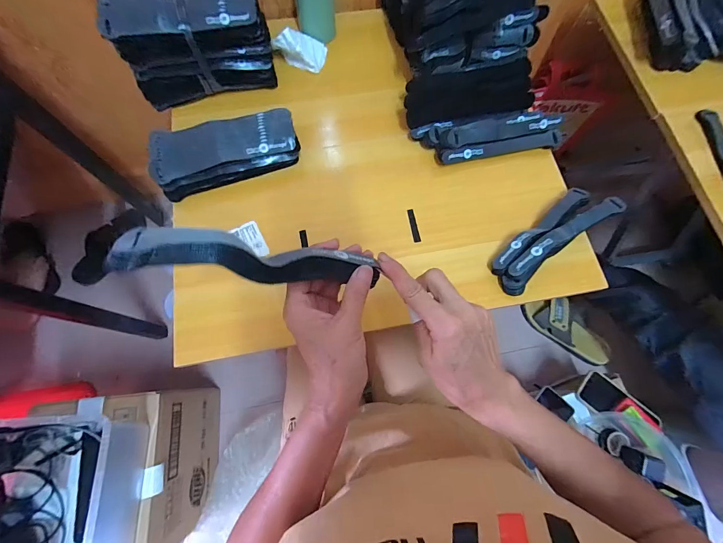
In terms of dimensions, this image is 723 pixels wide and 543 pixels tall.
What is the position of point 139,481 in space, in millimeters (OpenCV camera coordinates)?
(-382, 362, 561)

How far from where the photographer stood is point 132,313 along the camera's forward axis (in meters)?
1.075

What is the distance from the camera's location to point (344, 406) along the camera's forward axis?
9.66 inches

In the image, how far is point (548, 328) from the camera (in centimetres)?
91.2

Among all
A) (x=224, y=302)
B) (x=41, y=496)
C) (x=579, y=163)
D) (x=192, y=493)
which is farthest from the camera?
(x=579, y=163)

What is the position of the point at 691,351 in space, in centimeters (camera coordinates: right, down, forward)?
(63.6, 15.4, 62.9)

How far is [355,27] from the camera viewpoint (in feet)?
2.145

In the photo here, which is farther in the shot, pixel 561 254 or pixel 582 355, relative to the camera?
pixel 582 355

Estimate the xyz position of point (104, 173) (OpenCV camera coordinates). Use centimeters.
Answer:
(-63.8, -24.4, 81.0)

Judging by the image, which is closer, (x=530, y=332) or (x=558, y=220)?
(x=558, y=220)

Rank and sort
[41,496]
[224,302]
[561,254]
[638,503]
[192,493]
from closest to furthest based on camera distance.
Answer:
[638,503]
[224,302]
[561,254]
[41,496]
[192,493]

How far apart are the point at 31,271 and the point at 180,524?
0.771m

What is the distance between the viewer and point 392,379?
0.519m

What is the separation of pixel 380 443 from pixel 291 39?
1.991 feet

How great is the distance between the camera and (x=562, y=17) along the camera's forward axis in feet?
2.428

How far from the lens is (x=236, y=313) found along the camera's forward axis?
45.0 cm

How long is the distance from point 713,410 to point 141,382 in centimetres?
142.4

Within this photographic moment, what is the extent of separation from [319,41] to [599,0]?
21.84 inches

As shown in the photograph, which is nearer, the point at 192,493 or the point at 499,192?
the point at 499,192

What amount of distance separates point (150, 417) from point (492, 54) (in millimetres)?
862

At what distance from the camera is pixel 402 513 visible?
21.9 centimetres

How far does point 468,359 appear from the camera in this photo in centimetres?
25.3

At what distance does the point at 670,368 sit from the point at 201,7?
106.2 centimetres
